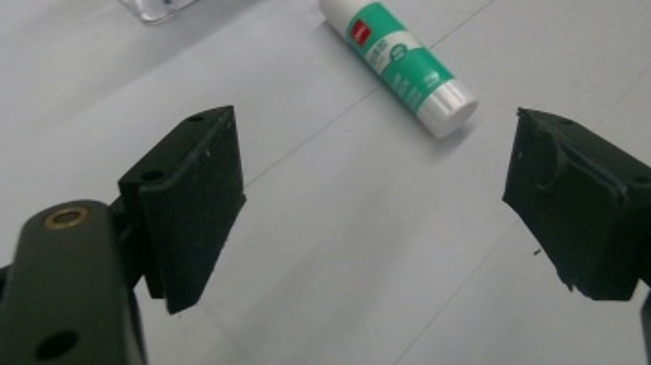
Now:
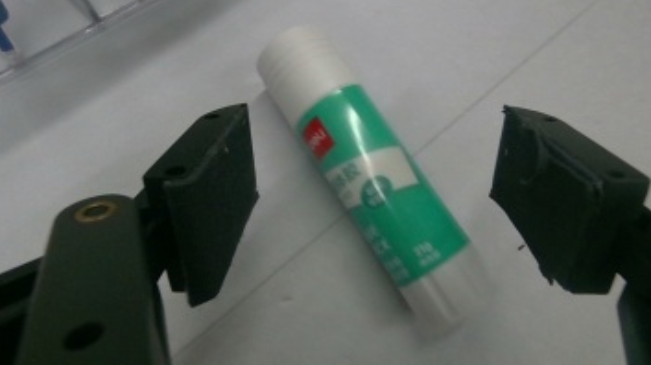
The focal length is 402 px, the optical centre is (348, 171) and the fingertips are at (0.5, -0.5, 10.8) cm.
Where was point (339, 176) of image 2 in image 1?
[375, 50]
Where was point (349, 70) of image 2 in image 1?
out of view
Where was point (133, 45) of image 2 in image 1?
[236, 3]
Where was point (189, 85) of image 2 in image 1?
[273, 23]
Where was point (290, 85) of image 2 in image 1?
[341, 8]
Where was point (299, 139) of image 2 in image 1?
[347, 40]
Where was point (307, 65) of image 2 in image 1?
out of view
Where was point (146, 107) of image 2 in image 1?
[248, 35]
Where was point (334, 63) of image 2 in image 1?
out of view
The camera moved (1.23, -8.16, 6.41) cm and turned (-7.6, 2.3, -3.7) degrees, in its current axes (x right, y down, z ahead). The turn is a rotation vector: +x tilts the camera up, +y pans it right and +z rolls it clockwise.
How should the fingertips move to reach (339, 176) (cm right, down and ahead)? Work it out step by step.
In image 1: (375, 50)
Lens distortion: small
Corrected for the turn = (375, 50) rotated by (7.6, -2.3, 3.7) degrees = (370, -9)
Disparity in y = -9 − 176 = -185 px
Pixels from centre = -9 − 171 = -180 px
Depth = (focal length × move down − pixels from centre × move ahead) / disparity = (402 × (-8.16) − (-180) × 6.41) / (-185) = (-3280.32 − (-1153.8)) / (-185) = -2126.52 / (-185) = 11.5 cm
Right of the camera = (x − centre x) × depth / focal length = (339 − 348) × 11.5 / 402 = -0.3 cm
Down from the camera = (y − centre y) × depth / focal length = (176 − 171) × 11.5 / 402 = 0.1 cm
Offset = (right, down, depth) − fingertips = (-0.3, 0.1, 11.5) − (0.5, -0.5, 10.8) = (-0.8, 0.6, 0.7) cm
Would closing now pinch that exact spot? maybe
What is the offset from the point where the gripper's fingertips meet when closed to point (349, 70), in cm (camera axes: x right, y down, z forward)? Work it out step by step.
In image 1: out of view, so can't triangulate
Depth ≈ 12.4 cm
Right of the camera = (x − centre x) × depth / focal length = (349 − 348) × 12.4 / 402 = 0.0 cm
Down from the camera = (y − centre y) × depth / focal length = (70 − 171) × 12.4 / 402 = -3.1 cm
Offset = (right, down, depth) − fingertips = (0.0, -3.1, 12.4) − (0.5, -0.5, 10.8) = (-0.5, -2.6, 1.6) cm
Would closing now pinch that exact spot? no
